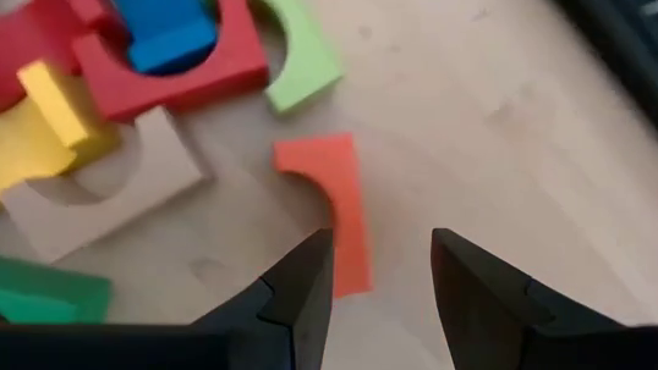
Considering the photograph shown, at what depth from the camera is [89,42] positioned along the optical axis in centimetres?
13.4

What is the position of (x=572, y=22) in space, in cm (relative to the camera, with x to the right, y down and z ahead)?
(11.6, -7.8, 18.0)

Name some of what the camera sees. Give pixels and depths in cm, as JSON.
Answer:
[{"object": "orange arch block", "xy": [336, 203], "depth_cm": 14.6}]

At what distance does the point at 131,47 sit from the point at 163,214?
0.221 ft

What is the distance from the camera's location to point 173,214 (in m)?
0.169

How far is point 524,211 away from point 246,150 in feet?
0.433

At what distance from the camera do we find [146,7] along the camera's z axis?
0.139m

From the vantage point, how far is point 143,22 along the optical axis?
0.139 meters

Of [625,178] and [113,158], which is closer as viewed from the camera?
[113,158]

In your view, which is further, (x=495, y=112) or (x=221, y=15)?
(x=495, y=112)

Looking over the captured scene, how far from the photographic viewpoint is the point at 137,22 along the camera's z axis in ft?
0.456

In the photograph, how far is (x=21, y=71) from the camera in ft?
0.429

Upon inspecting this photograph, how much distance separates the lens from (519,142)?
0.182m

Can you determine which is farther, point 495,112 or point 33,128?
point 495,112

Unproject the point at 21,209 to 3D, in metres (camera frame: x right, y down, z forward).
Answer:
(-0.104, 0.008, 0.137)

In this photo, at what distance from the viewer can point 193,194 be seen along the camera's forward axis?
16.9 centimetres

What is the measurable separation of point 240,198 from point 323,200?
0.036 metres

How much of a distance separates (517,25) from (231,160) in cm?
14.6
